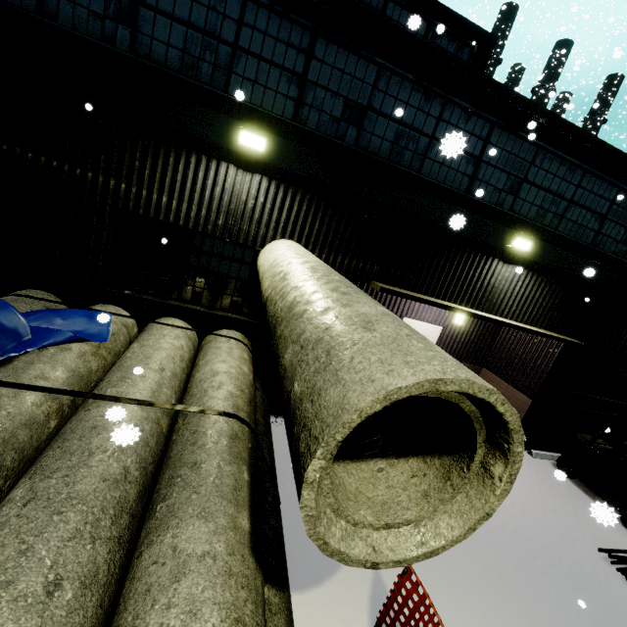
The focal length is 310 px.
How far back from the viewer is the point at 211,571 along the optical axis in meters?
2.16

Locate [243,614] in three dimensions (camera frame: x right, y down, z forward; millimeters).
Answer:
(-459, 1973, 2053)

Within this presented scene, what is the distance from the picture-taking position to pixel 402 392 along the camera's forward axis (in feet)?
3.95

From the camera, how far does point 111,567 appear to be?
224cm

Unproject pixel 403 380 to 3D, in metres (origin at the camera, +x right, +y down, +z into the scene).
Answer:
(0.35, 0.26, 1.23)

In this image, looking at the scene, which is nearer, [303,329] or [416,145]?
[303,329]

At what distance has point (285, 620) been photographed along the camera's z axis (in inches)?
114

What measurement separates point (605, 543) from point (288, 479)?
22.6 feet

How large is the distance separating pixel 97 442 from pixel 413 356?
299 cm

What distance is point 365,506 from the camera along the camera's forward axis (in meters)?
1.66

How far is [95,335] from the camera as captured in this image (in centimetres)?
446

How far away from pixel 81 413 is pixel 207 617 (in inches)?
92.7

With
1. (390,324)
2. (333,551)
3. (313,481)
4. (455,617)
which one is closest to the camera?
(313,481)

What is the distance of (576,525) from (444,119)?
9003 millimetres

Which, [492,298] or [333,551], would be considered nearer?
[333,551]

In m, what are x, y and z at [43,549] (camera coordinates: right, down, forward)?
(-1.72, 1.50, 2.00)

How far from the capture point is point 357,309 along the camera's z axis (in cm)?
202

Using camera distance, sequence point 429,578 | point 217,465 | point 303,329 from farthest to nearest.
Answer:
point 429,578 > point 217,465 > point 303,329

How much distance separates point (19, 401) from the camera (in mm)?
3092

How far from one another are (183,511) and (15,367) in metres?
2.61

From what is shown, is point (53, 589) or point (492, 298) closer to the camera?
point (53, 589)

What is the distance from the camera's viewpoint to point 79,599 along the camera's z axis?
6.36 ft

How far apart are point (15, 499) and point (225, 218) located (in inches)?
186
